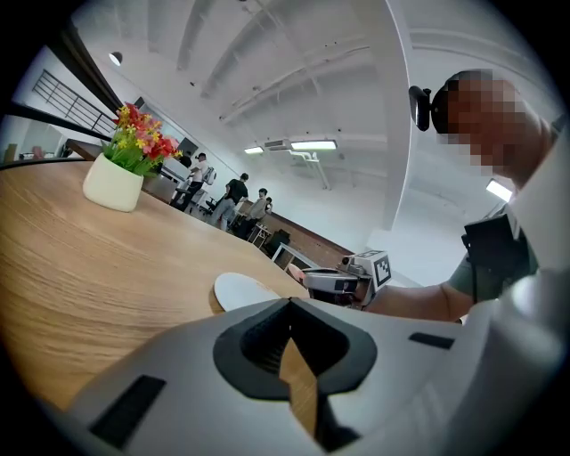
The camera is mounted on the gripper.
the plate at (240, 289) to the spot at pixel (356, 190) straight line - 379.0 centimetres
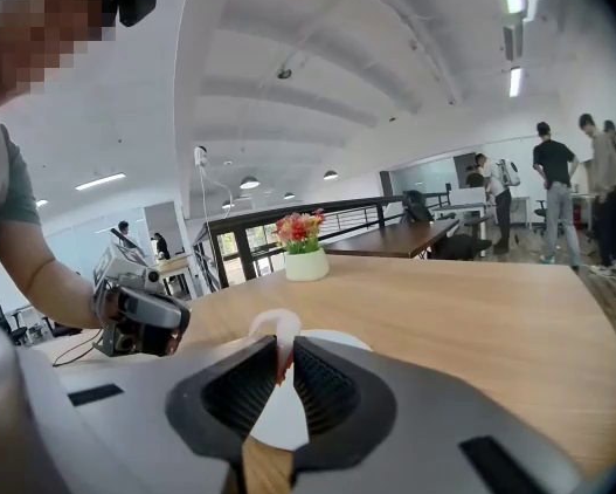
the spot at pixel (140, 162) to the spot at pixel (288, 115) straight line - 386.5 centimetres
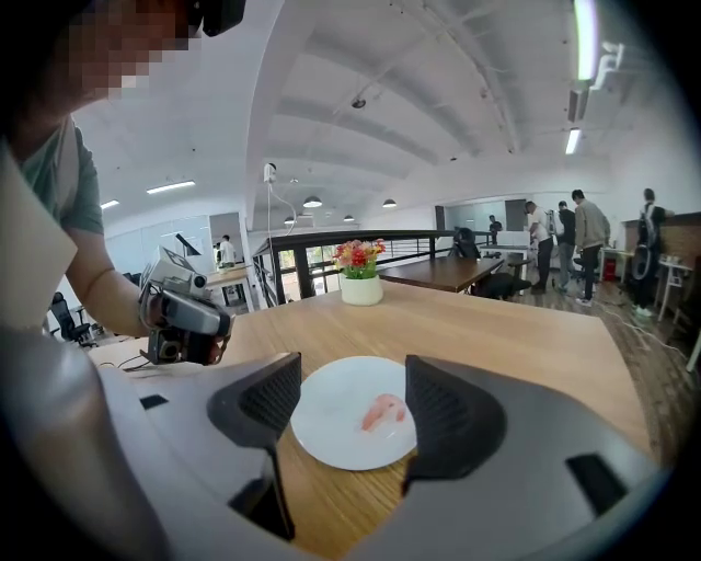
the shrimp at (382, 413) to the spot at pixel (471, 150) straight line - 628.8 centimetres
